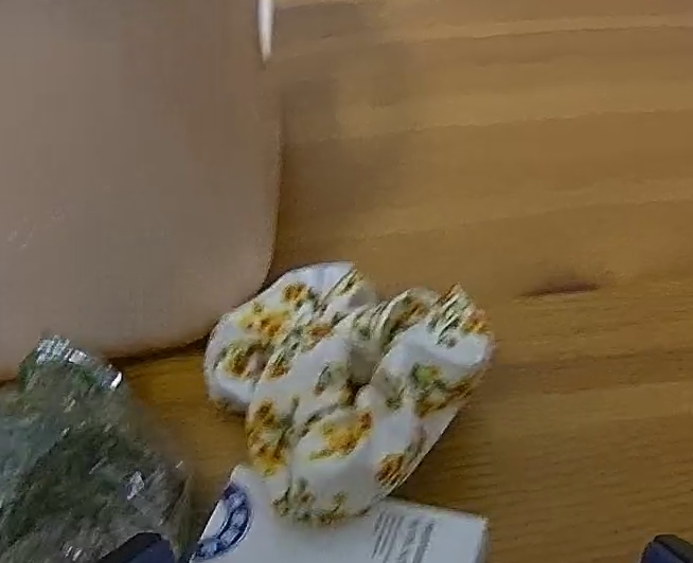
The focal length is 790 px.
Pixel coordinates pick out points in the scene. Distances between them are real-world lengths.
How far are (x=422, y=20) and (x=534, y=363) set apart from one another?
22.7 centimetres

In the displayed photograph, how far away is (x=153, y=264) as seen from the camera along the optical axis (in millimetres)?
192

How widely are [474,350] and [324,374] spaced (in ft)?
0.094

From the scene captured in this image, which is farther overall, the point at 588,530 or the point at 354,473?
the point at 588,530

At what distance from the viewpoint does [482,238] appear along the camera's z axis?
9.63 inches

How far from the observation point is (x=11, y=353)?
8.04 inches

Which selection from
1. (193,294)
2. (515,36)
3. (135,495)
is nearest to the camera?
(135,495)

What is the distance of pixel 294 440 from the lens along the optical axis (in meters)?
0.146

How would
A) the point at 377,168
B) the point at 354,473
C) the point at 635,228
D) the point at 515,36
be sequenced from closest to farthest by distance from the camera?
1. the point at 354,473
2. the point at 635,228
3. the point at 377,168
4. the point at 515,36

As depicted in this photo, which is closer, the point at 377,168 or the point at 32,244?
the point at 32,244

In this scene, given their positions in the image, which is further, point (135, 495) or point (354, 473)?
point (135, 495)

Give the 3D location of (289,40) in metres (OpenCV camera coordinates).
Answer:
(-0.029, -0.118, 0.373)

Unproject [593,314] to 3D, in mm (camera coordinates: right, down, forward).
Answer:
(69, 9, 214)

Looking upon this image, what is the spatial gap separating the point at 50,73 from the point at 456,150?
16.6cm

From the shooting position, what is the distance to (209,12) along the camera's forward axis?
0.546ft

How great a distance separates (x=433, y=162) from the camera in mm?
278

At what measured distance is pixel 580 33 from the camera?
34.9 cm

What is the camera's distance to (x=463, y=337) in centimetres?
15.0

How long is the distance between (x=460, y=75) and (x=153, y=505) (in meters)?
0.230

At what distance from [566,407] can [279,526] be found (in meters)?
0.084

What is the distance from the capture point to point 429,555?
0.130 metres

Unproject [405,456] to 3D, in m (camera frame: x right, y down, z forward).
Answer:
(0.011, 0.032, 0.141)

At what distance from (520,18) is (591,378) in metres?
0.231
